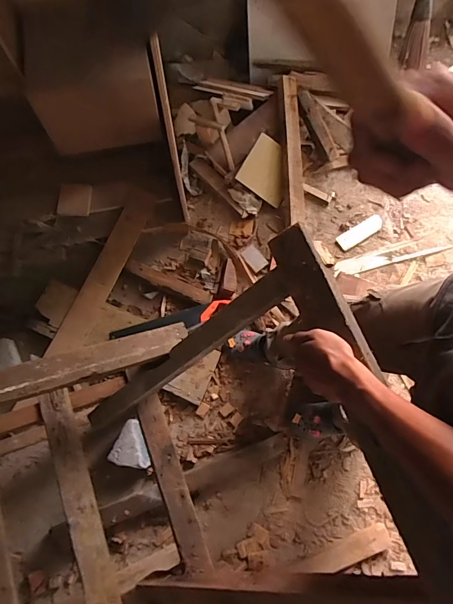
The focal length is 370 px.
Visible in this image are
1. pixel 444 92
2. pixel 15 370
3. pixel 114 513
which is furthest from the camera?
pixel 114 513

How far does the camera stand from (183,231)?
4.623 ft

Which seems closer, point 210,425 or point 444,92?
point 444,92

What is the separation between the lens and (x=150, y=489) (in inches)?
44.82

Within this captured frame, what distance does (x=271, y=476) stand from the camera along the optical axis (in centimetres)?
115.4

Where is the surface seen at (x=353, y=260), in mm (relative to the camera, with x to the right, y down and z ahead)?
(473, -154, 1385)

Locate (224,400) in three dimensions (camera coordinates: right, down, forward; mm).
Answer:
(-6, 329, 1238)

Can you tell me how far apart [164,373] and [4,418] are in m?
0.35

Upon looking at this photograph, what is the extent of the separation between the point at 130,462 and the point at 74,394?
40.3 centimetres

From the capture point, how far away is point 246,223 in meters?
1.42

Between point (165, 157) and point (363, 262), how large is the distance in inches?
33.09

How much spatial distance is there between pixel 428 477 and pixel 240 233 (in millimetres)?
1165

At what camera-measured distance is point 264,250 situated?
1382 millimetres

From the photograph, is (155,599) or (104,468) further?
(104,468)

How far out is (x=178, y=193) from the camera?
55.74 inches

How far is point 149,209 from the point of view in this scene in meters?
1.41

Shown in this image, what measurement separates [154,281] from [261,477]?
74.0 cm

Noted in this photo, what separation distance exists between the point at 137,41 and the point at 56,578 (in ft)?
5.87

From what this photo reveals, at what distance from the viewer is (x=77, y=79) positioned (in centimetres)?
137.4

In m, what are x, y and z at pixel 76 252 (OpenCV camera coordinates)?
(-0.543, -0.177, 1.344)

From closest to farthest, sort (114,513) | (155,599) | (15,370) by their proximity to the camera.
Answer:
(15,370)
(155,599)
(114,513)

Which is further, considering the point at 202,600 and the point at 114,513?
the point at 114,513

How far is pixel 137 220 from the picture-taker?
4.602 feet
